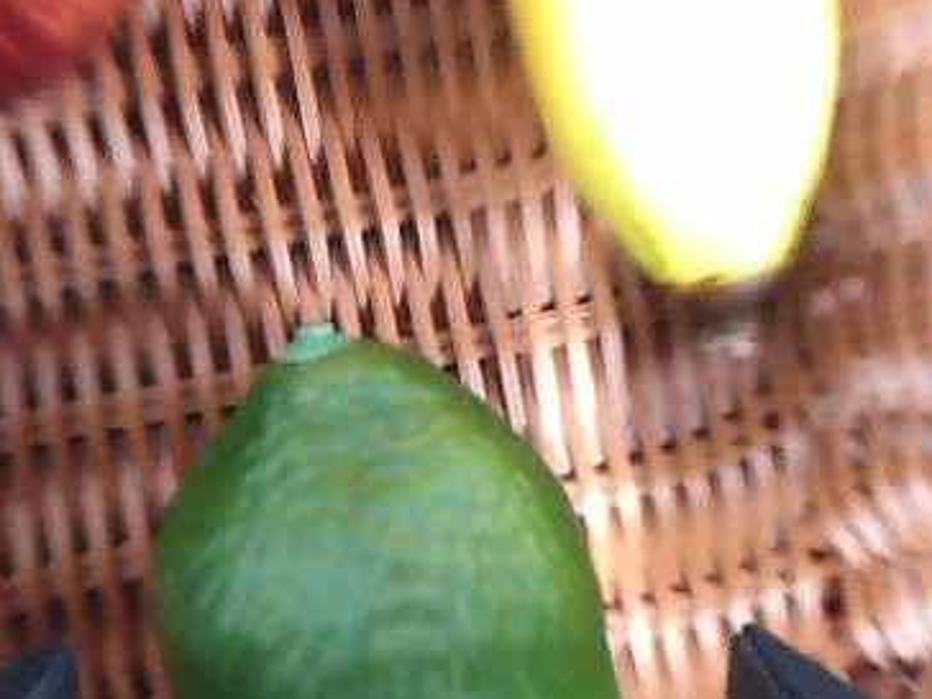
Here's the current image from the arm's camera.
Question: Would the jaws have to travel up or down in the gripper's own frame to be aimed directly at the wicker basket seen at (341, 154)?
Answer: up

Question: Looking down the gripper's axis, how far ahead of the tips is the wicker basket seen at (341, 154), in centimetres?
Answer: 6.9

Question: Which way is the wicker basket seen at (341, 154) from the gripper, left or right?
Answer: left

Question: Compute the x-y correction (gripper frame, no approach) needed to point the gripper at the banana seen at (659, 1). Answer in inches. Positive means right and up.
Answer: +1.1, +2.6

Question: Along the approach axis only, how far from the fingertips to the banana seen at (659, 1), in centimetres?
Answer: 3.7

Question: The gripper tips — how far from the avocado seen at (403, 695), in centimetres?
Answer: 0.6

